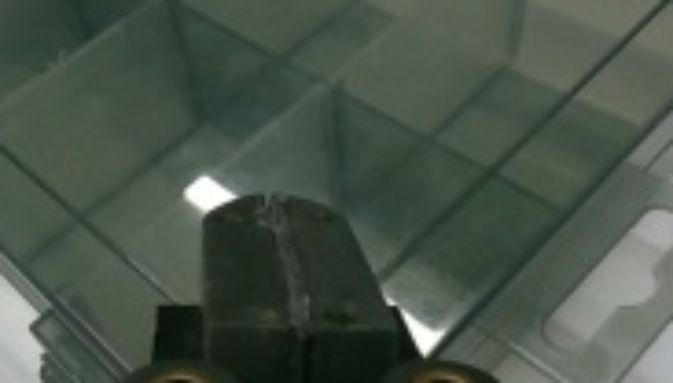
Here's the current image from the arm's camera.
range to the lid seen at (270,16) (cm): 20
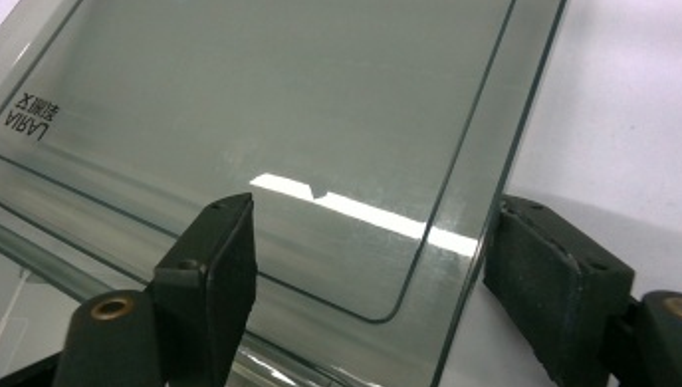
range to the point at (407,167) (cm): 12
